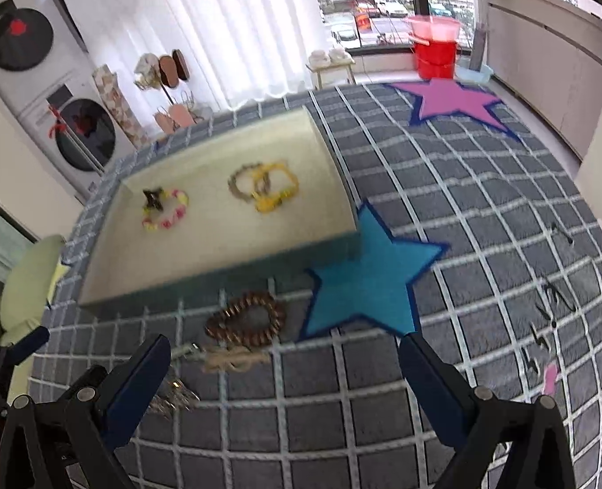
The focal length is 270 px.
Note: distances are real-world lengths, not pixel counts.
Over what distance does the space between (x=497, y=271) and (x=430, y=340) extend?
0.08 metres

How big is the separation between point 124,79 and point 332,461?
221.9 centimetres

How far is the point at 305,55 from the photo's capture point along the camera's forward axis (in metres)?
1.46

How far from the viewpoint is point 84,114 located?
1.13 meters

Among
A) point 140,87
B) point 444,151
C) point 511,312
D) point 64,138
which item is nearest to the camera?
point 511,312

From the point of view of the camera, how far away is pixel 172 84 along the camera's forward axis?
1349mm

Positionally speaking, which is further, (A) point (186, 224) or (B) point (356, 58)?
(B) point (356, 58)

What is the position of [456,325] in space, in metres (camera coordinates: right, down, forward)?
(0.110, 0.054, 0.162)

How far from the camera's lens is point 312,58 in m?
1.38

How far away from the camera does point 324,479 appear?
0.12 meters

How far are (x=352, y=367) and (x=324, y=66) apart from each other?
1.66 m

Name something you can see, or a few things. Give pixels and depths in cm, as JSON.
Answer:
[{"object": "rug", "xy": [383, 413], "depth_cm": 14.2}]

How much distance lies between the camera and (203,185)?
307 millimetres

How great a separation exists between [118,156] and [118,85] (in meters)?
0.57

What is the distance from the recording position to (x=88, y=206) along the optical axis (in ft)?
1.27

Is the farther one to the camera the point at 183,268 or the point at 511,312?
the point at 183,268

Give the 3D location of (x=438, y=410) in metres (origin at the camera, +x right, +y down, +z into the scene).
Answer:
(0.045, 0.051, 0.066)

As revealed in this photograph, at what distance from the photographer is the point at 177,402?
0.17 meters
